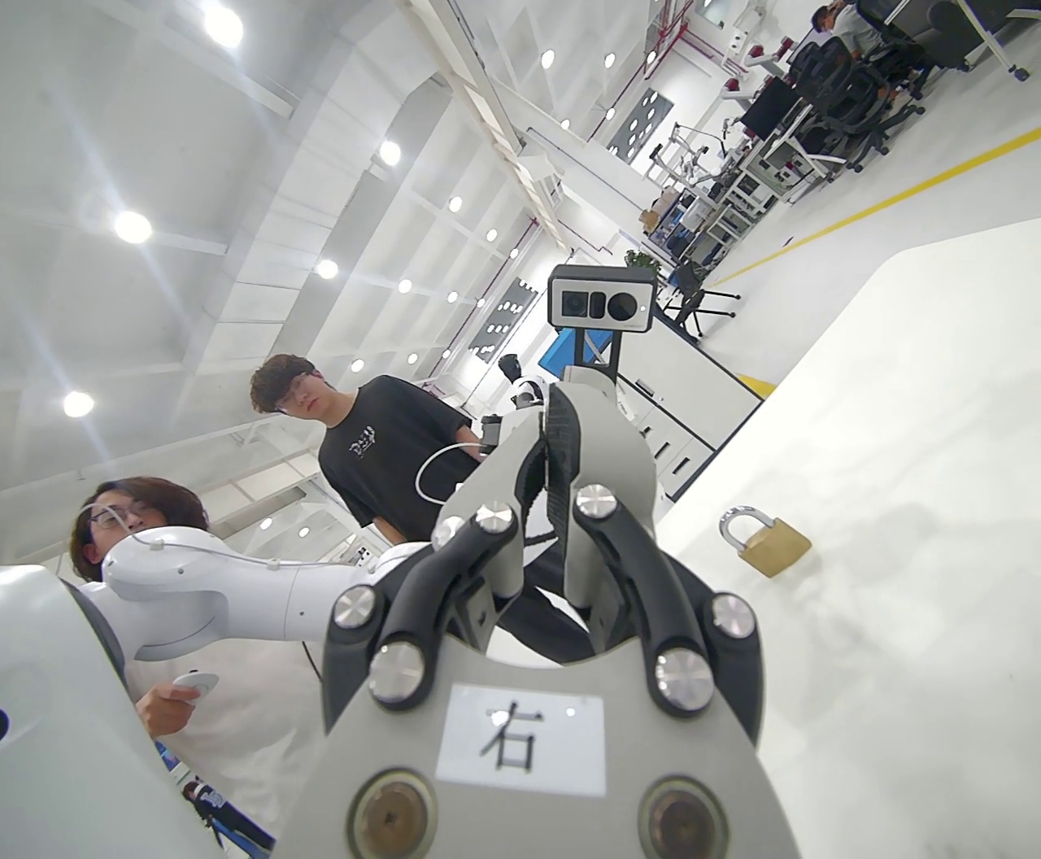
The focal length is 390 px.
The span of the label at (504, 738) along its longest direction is 22 millimetres.
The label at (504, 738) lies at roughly 51 millimetres from the camera.
